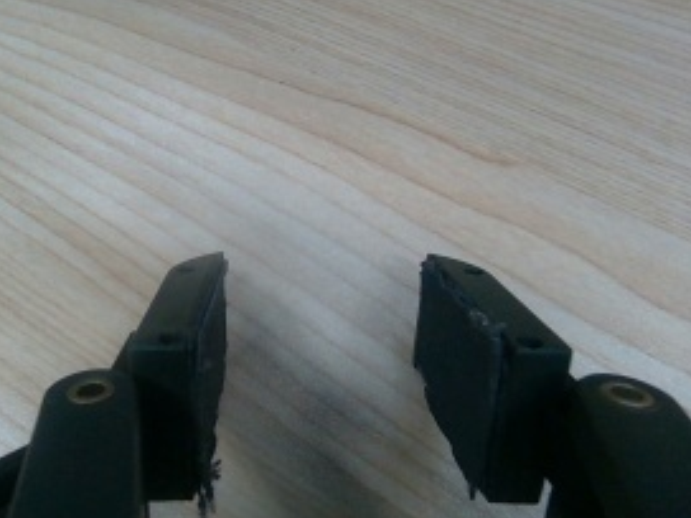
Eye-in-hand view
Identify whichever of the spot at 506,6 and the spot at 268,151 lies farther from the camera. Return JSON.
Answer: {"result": "spot at 506,6"}
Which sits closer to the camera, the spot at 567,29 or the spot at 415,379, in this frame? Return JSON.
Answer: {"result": "spot at 415,379"}
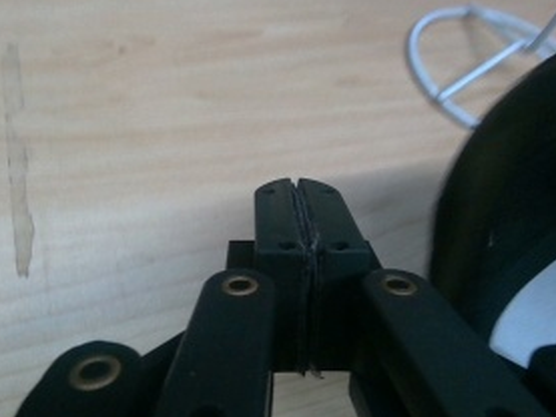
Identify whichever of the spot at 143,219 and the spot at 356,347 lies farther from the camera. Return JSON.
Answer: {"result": "spot at 143,219"}
